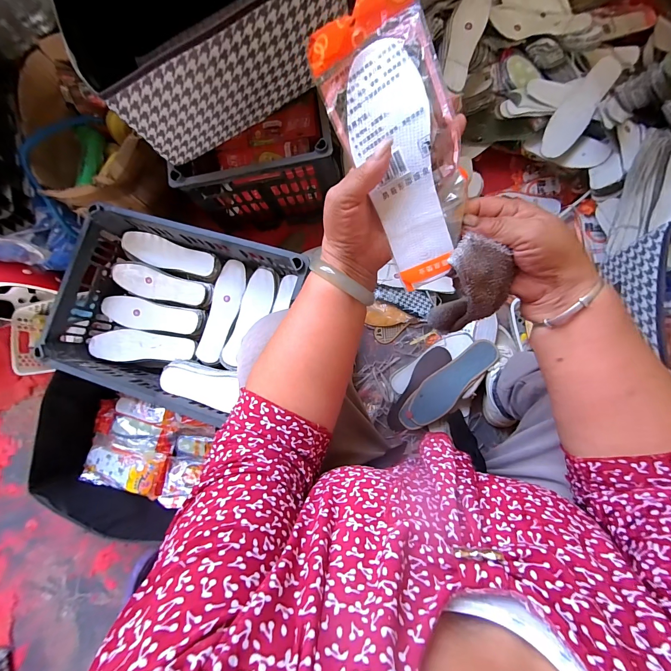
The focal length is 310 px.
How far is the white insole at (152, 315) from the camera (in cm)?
71.4
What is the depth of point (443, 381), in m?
0.740
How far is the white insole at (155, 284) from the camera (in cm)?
70.7
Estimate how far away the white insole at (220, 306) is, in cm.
70.2
